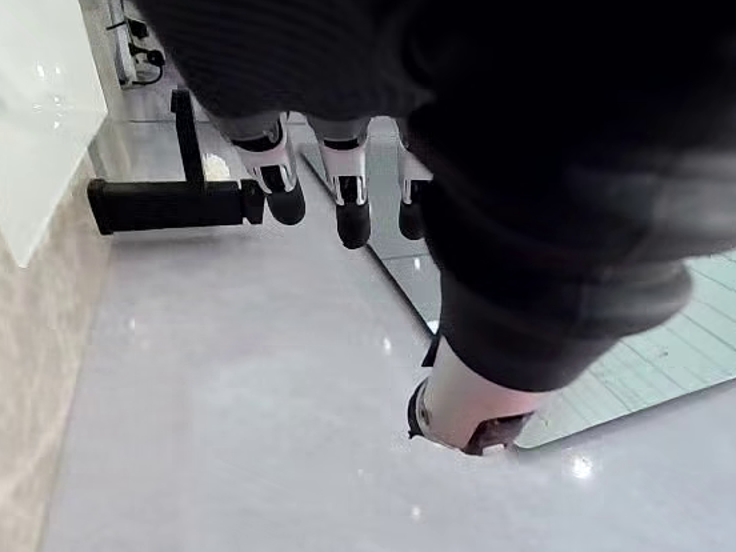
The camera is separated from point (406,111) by 66 millimetres.
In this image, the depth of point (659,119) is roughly 41 millimetres.
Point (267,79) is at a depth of 75 millimetres.
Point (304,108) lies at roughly 84 millimetres from the camera.
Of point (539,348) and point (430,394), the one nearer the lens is point (539,348).
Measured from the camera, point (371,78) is 65 millimetres away.
